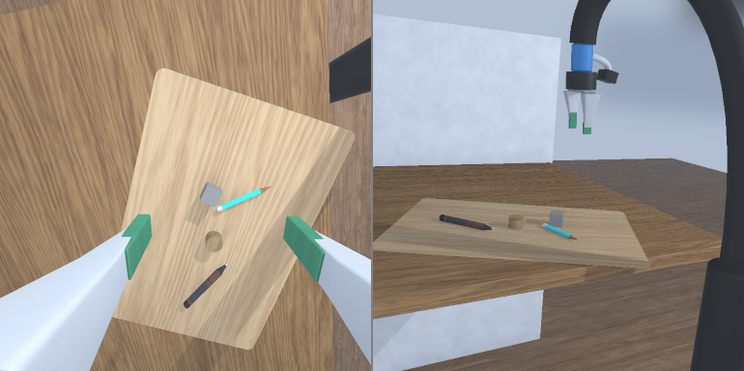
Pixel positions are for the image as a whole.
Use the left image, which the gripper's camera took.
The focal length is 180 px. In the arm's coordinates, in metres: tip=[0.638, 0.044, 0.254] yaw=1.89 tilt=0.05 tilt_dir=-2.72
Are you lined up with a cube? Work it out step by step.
Cube: pixel (211, 195)
Going straight down, the gripper lands at: (208, 171)
Gap right in the image ~ 0.004 m
Gap up in the image ~ -0.034 m
Image right, in the arm's axes = (cos(yaw), sin(yaw)) = (cos(1.89), sin(1.89)) = (-0.314, 0.949)
Image up, in the arm's axes = (-sin(yaw), cos(yaw)) = (-0.949, -0.314)
Move = gap right * image right + gap up * image up = 0.004 * (-0.314, 0.949) + (-0.034) * (-0.949, -0.314) = (0.031, 0.014) m
New position = tip + move = (0.638, 0.044) + (0.031, 0.014) = (0.669, 0.058) m
Length of the move = sqrt(0.031**2 + 0.014**2) = 0.034 m
Lined up (within 0.02 m)? 0.034 >= 0.02, so no
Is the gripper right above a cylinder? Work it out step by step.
Cylinder: pixel (213, 240)
Going straight down, the gripper lands at: (208, 171)
Gap right in the image ~ 0.010 m
Gap up in the image ~ -0.121 m
Image right, in the arm's axes = (cos(yaw), sin(yaw)) = (cos(1.89), sin(1.89)) = (-0.314, 0.949)
Image up, in the arm's axes = (-sin(yaw), cos(yaw)) = (-0.949, -0.314)
Move = gap right * image right + gap up * image up = 0.010 * (-0.314, 0.949) + (-0.121) * (-0.949, -0.314) = (0.112, 0.047) m
New position = tip + move = (0.638, 0.044) + (0.112, 0.047) = (0.750, 0.091) m
Length of the move = sqrt(0.112**2 + 0.047**2) = 0.121 m
Lined up (within 0.02 m)? 0.121 >= 0.02, so no
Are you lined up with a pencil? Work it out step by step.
Pencil: pixel (241, 199)
Going straight down, the gripper lands at: (208, 171)
Gap right in the image ~ 0.059 m
Gap up in the image ~ -0.046 m
Image right, in the arm's axes = (cos(yaw), sin(yaw)) = (cos(1.89), sin(1.89)) = (-0.314, 0.949)
Image up, in the arm's axes = (-sin(yaw), cos(yaw)) = (-0.949, -0.314)
Move = gap right * image right + gap up * image up = 0.059 * (-0.314, 0.949) + (-0.046) * (-0.949, -0.314) = (0.025, 0.070) m
New position = tip + move = (0.638, 0.044) + (0.025, 0.070) = (0.663, 0.114) m
Length of the move = sqrt(0.025**2 + 0.070**2) = 0.074 m
Lined up (within 0.02 m)? 0.074 >= 0.02, so no
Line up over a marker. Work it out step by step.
Marker: pixel (204, 286)
Going straight down, the gripper lands at: (208, 171)
Gap right in the image ~ -0.003 m
Gap up in the image ~ -0.225 m
Image right, in the arm's axes = (cos(yaw), sin(yaw)) = (cos(1.89), sin(1.89)) = (-0.314, 0.949)
Image up, in the arm's axes = (-sin(yaw), cos(yaw)) = (-0.949, -0.314)
Move = gap right * image right + gap up * image up = -0.003 * (-0.314, 0.949) + (-0.225) * (-0.949, -0.314) = (0.214, 0.068) m
New position = tip + move = (0.638, 0.044) + (0.214, 0.068) = (0.852, 0.112) m
Length of the move = sqrt(0.214**2 + 0.068**2) = 0.225 m
Lined up already (within 0.02 m)? 0.225 >= 0.02, so no
